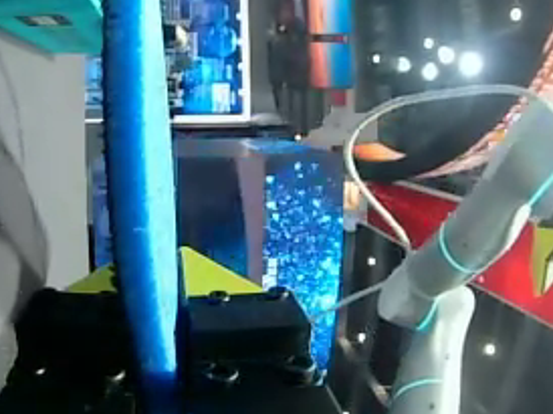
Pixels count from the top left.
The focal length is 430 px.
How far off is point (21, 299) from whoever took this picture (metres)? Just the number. 0.50
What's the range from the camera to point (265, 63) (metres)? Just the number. 5.77
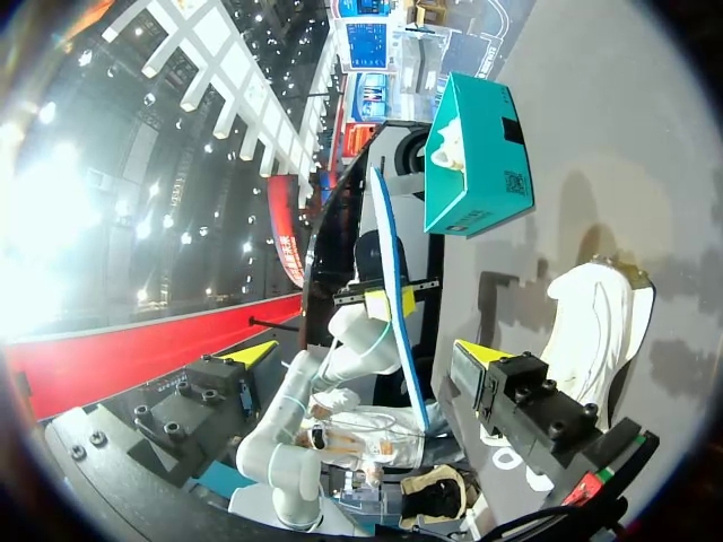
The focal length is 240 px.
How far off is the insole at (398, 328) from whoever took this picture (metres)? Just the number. 0.19
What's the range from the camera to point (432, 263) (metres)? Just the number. 2.64
